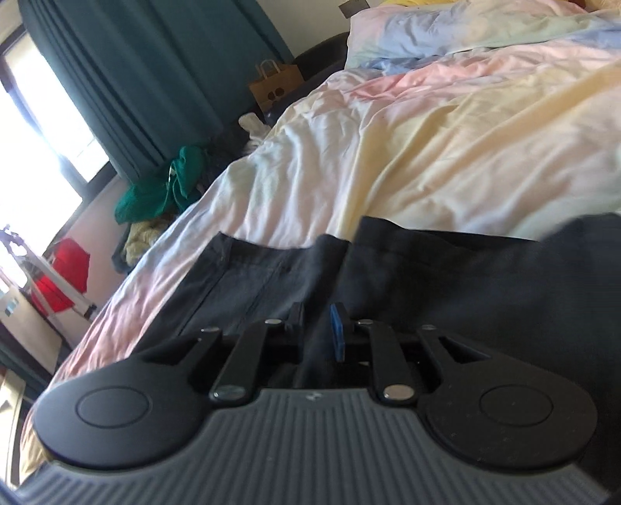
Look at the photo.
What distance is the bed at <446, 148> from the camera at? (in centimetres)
28.1 centimetres.
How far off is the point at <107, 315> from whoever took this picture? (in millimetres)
436 millimetres.
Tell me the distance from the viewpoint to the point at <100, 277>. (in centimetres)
136.0 centimetres.
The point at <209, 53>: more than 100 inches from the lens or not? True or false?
False.
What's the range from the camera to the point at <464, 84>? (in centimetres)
36.2 centimetres.
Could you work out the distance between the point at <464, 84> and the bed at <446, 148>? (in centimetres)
19.2 centimetres.
